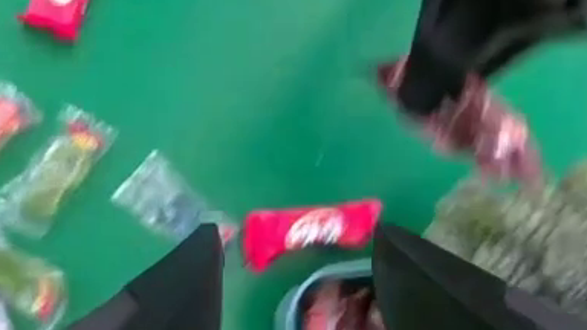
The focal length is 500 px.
[request] In a left-right flipped copy of this image, is the red candy bar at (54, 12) to the right or left of the gripper?
[reply] Right.
[request] Counting pixel rows from the top of the image, which of the red candy bar or the pale spiky plant has the lower row index?
[reply] The red candy bar.
[request] In OpenGL-style texture coordinates with v = 0 at the bottom of the image, which has the smaller v, the pale spiky plant or the red candy bar?
[reply] The pale spiky plant.
[request] Asked to hand over the right-hand one of the two as seen in the picture, which would you give, the red candy bar or the pale spiky plant?
[reply] The pale spiky plant.
[request] If grasping right here misses the pale spiky plant, should the retry be further to the left or right in the camera view?
[reply] Right.
